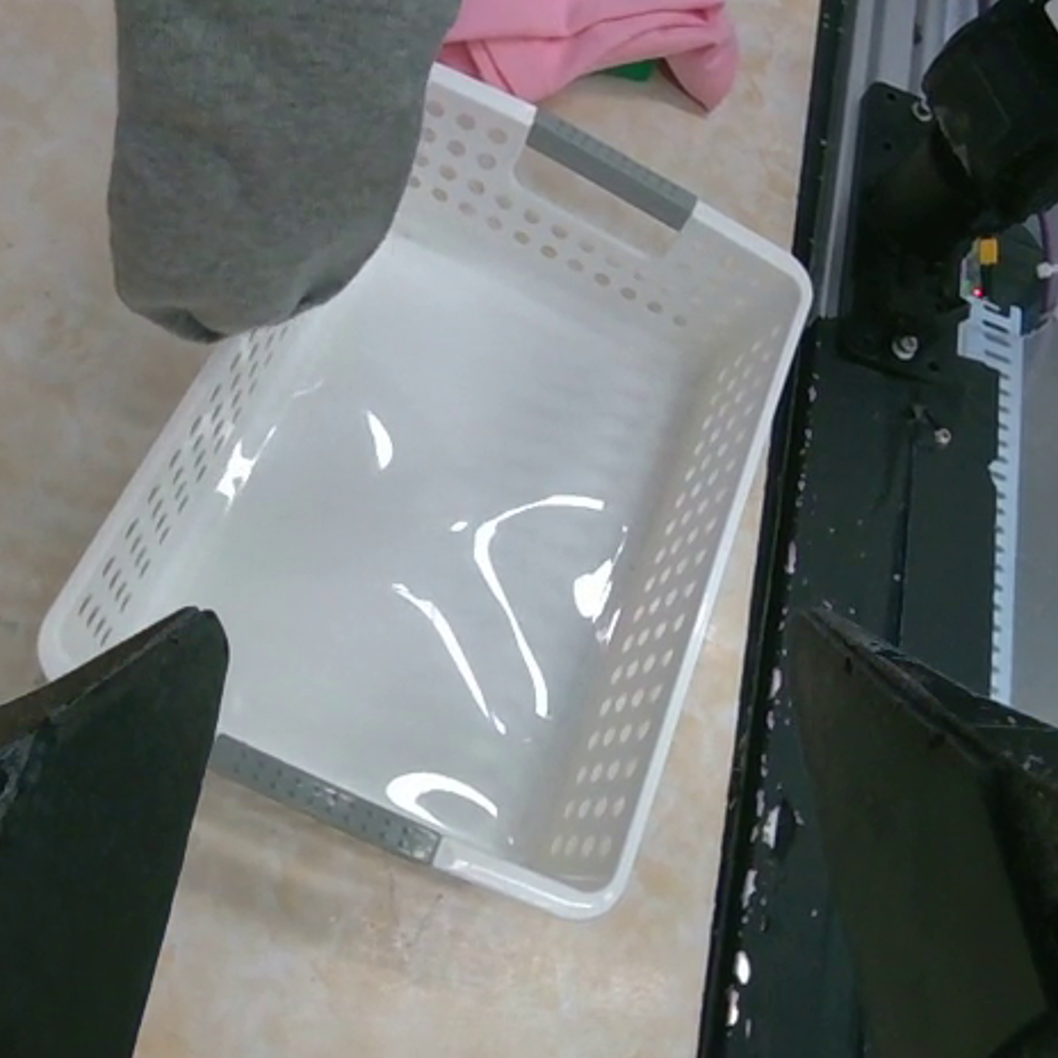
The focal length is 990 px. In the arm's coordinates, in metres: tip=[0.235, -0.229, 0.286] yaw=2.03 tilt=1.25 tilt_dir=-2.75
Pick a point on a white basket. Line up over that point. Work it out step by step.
White basket: pixel (434, 493)
Where the gripper would land: (355, 799)
Error right in the image ~ 0.028 m
Error up in the image ~ 0.135 m
Image right, in the arm's axes = (cos(yaw), sin(yaw)) = (cos(2.03), sin(2.03)) = (-0.443, 0.896)
Image up, in the arm's axes = (-sin(yaw), cos(yaw)) = (-0.896, -0.443)
Move = error right * image right + error up * image up = 0.028 * (-0.443, 0.896) + 0.135 * (-0.896, -0.443) = (-0.133, -0.035) m
Target = tip + move = (0.235, -0.229) + (-0.133, -0.035) = (0.102, -0.264) m
Length of the move = sqrt((-0.133)**2 + (-0.035)**2) = 0.138 m
Lined up to begin with (within 0.02 m)? 0.138 >= 0.02, so no
